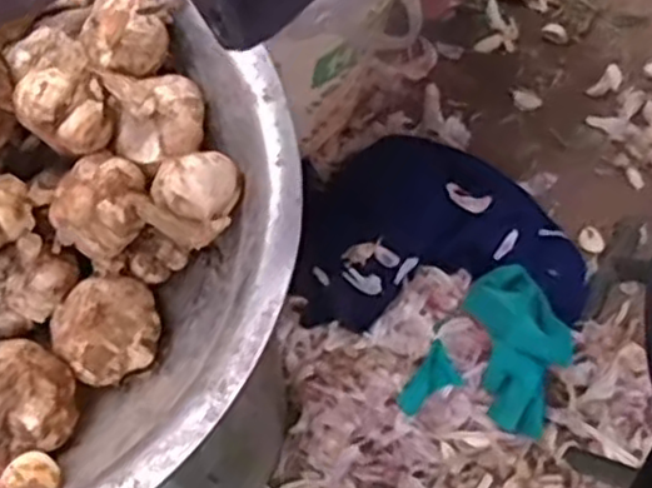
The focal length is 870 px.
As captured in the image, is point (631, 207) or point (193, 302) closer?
point (193, 302)

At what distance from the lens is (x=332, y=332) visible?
73.8 cm

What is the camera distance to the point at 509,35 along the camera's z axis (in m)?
0.887

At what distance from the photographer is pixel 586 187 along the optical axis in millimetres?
847

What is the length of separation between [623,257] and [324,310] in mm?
293

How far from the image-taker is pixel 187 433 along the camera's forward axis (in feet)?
1.073

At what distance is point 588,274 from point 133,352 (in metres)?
0.523

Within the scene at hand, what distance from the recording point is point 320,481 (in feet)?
2.399

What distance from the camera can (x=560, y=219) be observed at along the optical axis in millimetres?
836

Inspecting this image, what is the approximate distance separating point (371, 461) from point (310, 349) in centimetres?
10.6

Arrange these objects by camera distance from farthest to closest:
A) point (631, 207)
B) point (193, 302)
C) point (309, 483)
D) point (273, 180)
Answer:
point (631, 207)
point (309, 483)
point (193, 302)
point (273, 180)

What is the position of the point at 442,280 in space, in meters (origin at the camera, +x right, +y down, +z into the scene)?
(0.100, 0.032, 0.755)

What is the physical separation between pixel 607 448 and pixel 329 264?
0.281m

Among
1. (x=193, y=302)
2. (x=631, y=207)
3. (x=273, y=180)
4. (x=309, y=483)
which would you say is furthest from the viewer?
(x=631, y=207)

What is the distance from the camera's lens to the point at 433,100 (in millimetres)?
852

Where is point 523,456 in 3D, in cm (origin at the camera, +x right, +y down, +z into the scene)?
(16.5, 17.8, 73.3)

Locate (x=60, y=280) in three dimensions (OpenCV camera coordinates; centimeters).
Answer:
(-12.6, 1.8, 40.6)

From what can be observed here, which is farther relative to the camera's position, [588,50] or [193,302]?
[588,50]

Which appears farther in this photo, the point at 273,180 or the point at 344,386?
the point at 344,386

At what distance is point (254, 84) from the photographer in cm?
39.7

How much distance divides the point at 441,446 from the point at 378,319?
0.392ft

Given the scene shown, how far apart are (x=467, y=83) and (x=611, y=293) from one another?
0.246 meters

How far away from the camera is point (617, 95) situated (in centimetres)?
87.0
